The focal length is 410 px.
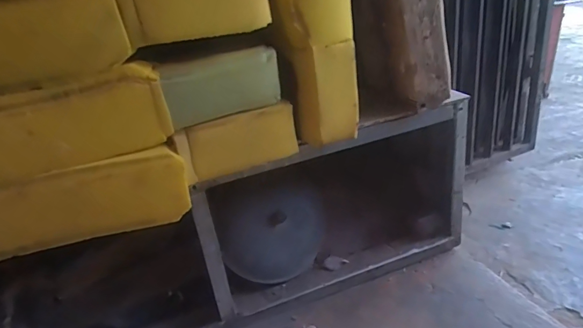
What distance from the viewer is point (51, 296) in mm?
811

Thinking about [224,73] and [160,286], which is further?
[160,286]

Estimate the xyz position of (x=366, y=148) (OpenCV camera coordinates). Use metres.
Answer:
(0.186, -0.038, 1.006)

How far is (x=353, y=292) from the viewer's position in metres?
0.929

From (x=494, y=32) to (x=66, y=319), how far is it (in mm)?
1464

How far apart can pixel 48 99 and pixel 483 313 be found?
2.893 feet

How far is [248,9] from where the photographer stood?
597 mm

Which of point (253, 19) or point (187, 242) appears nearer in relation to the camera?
point (253, 19)

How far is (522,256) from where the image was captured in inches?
45.73

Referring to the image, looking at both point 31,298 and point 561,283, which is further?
point 561,283

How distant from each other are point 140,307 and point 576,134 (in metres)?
1.990

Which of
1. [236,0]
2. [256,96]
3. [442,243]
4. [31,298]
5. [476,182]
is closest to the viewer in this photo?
[236,0]

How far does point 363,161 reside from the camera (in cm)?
100.6

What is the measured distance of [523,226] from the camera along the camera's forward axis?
128.8 cm

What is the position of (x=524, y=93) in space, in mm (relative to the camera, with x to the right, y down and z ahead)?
(874, -264, 1519)

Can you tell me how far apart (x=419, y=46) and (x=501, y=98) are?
2.970ft

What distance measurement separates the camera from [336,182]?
98.1cm

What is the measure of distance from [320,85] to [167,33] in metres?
0.259

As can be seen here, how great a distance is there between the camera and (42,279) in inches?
31.38

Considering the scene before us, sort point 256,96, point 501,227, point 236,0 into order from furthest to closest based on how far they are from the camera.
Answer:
point 501,227, point 256,96, point 236,0

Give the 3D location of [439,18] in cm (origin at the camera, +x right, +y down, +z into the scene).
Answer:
(27.5, -27.1, 75.5)

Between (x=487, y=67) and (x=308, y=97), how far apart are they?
38.23 inches

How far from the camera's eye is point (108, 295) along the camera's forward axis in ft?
2.807
